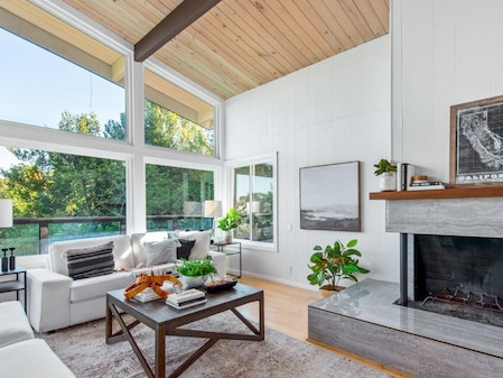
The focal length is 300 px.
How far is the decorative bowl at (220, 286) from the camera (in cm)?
263.7
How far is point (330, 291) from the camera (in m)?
3.646
